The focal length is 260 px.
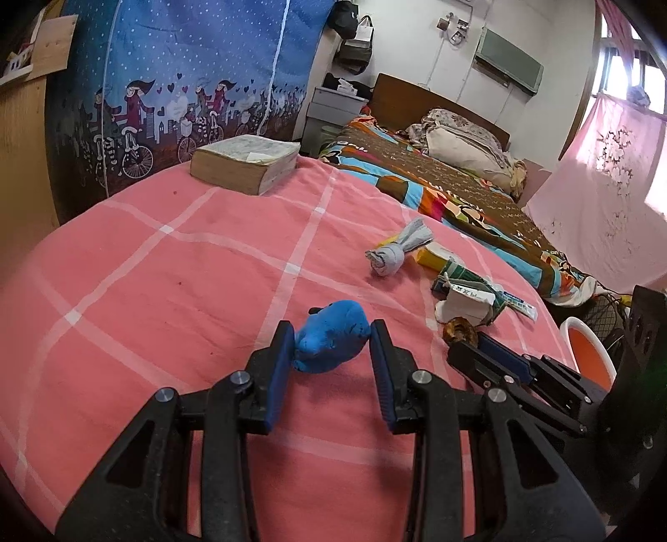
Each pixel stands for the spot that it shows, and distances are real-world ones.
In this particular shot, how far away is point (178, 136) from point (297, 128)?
55.29 inches

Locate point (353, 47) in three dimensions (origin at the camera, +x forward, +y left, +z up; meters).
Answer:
(1.719, -0.225, 2.016)

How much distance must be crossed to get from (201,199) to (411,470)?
0.255m

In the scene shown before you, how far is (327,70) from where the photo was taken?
182.0 cm

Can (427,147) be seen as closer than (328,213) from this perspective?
No

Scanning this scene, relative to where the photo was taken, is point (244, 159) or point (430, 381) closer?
point (430, 381)

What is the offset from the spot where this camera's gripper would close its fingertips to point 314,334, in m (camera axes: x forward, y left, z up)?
(-0.025, 0.006, 0.006)

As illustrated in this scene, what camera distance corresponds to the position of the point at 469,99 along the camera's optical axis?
1.835 m

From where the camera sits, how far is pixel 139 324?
0.104 metres

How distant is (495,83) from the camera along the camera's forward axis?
1638 mm

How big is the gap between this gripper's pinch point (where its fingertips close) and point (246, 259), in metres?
0.075

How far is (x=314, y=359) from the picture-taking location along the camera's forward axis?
10.7cm

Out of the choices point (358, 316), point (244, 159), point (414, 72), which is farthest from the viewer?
point (414, 72)

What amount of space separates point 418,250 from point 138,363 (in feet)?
0.798

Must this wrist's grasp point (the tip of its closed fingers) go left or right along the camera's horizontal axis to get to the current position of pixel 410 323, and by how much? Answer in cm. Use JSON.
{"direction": "right", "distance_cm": 5.6}

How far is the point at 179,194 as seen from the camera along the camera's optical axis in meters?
0.206

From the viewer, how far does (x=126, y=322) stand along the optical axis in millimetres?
101

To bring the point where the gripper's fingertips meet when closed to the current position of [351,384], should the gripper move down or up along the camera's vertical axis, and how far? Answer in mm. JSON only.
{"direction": "down", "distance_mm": 28}

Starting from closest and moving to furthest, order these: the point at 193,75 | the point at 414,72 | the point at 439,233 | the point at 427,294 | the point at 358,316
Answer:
the point at 358,316 → the point at 427,294 → the point at 439,233 → the point at 193,75 → the point at 414,72

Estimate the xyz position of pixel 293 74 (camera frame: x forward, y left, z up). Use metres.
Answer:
(1.110, 0.193, 1.045)

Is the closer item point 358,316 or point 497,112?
point 358,316

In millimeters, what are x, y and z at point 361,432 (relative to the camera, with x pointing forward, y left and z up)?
(107, -16, -83)

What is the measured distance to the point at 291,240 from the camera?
0.645 feet

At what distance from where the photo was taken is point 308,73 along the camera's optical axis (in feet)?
4.392

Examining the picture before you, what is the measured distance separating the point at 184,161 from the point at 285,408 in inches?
31.51

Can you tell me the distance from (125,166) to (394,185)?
0.676 metres

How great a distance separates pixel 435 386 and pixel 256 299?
0.109 metres
